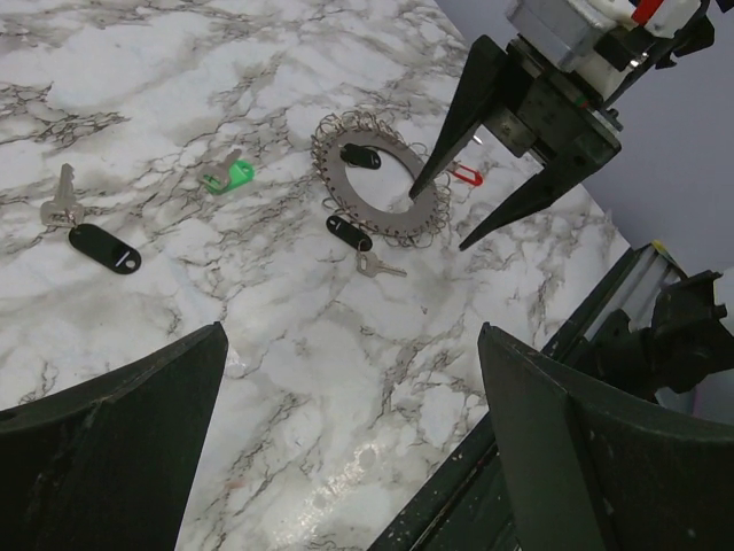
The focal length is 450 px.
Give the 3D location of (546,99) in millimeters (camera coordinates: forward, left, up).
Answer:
(255, -101, 104)

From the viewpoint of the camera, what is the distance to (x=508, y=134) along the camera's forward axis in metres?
0.318

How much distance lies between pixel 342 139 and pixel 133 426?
419 millimetres

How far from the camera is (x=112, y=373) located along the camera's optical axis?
0.328 ft

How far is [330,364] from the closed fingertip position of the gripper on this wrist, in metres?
0.212

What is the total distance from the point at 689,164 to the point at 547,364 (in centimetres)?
68.6

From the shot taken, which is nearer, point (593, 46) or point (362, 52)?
point (593, 46)

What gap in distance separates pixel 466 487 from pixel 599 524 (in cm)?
32.5

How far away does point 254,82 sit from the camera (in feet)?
1.474

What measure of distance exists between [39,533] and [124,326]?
252 millimetres

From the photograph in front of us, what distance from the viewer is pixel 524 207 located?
29.3 cm

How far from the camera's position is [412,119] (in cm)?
54.7

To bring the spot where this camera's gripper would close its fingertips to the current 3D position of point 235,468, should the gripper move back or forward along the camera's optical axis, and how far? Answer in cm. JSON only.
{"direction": "forward", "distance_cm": 14.1}

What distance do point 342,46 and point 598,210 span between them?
0.436 meters

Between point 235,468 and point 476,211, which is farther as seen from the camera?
point 476,211

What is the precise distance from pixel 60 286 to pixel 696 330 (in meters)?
0.500

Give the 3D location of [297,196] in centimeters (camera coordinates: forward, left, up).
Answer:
(41.1, 6.6, 7.7)

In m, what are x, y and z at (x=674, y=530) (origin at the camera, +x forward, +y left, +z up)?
(0.059, -0.041, -0.033)

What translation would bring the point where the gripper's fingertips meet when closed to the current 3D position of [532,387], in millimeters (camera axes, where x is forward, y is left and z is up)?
(-46, -44, -6)

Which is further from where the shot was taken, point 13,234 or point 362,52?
point 362,52

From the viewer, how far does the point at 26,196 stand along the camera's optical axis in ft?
0.989

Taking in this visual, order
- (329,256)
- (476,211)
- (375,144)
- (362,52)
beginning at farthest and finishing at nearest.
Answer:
(362,52), (476,211), (375,144), (329,256)

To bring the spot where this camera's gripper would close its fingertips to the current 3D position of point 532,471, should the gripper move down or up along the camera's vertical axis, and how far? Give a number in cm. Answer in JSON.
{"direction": "down", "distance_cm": 2.5}

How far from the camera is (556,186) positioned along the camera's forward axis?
27.4 cm

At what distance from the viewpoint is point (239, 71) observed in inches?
17.56

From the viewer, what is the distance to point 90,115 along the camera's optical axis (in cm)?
34.9

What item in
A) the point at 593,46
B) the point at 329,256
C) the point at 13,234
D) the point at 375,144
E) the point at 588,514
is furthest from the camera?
the point at 375,144
